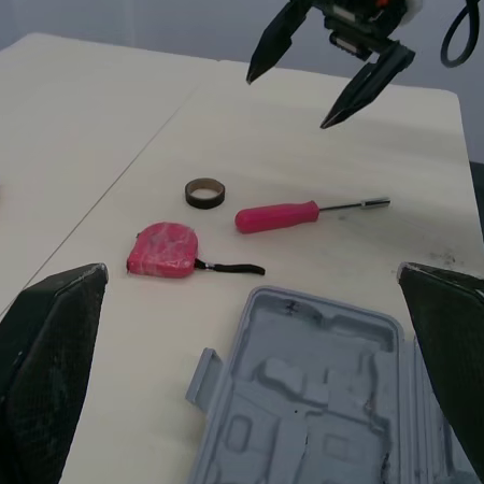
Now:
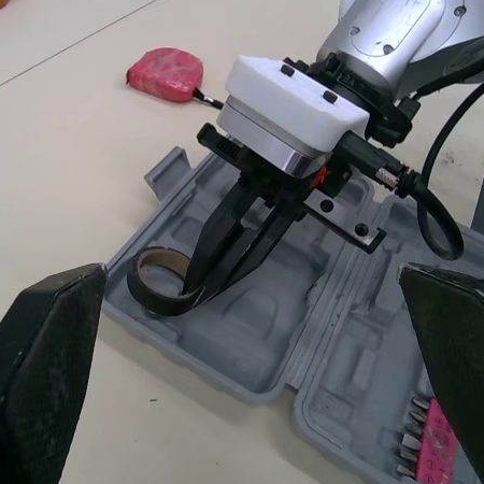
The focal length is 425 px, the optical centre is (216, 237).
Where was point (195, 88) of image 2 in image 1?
[195, 260]
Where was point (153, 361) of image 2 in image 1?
out of view
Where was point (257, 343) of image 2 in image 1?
out of view
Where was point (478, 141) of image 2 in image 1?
[469, 231]
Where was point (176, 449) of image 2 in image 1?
out of view
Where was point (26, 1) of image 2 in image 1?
[7, 206]
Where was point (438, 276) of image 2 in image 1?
on the gripper
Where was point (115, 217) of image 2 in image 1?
[162, 440]
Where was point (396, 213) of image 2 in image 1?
hidden
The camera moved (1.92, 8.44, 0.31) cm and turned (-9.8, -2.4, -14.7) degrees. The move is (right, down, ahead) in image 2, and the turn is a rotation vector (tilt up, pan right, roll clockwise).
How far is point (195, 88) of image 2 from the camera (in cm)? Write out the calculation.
Same point in image 1: (195, 260)
Lens distortion: small
With the camera's turn undone = (195, 260) rotated by (9.8, 2.4, 14.7) degrees = (217, 184)
Parallax in y = 184 - 88 = 96 px
Pixels from centre = 184 - 237 = -53 px
Depth = (focal length * move down - pixels from centre * move ahead) / parallax = (425 * 8.44 - (-53) * 0.31) / 96 = (3587 - (-16.43)) / 96 = 3603.43 / 96 = 37.5 cm
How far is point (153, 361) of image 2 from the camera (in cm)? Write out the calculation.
Same point in image 1: out of view, so can't triangulate
Depth by eye ≈ 23.3 cm
